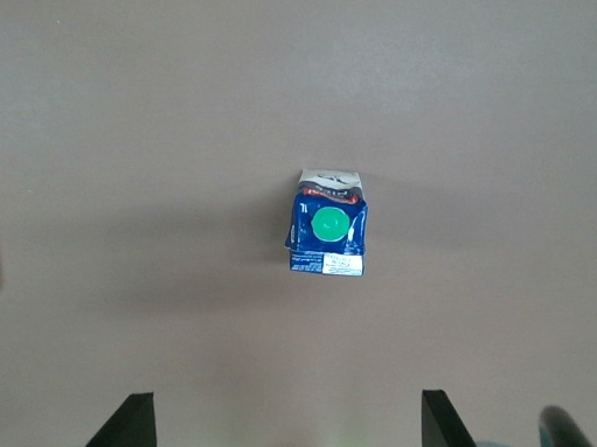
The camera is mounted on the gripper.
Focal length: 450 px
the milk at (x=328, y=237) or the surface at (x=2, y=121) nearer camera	milk at (x=328, y=237)
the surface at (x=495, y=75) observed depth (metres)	0.578
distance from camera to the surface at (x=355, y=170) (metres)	0.610
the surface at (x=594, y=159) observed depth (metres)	0.595
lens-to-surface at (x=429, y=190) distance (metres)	0.612
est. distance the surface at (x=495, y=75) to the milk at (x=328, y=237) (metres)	0.346
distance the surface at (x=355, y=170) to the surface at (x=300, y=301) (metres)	0.202
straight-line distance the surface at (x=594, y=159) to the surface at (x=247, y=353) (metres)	0.559
